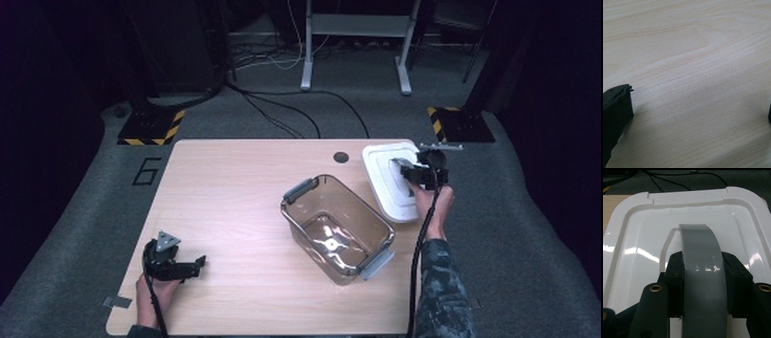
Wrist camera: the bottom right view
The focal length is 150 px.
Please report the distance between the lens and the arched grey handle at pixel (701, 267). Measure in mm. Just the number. 86
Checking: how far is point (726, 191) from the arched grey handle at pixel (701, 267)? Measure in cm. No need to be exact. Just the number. 17
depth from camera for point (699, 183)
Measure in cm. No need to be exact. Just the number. 139
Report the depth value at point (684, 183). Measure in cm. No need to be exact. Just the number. 141
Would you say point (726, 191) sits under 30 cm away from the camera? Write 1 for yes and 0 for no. 1
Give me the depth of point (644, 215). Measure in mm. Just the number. 221
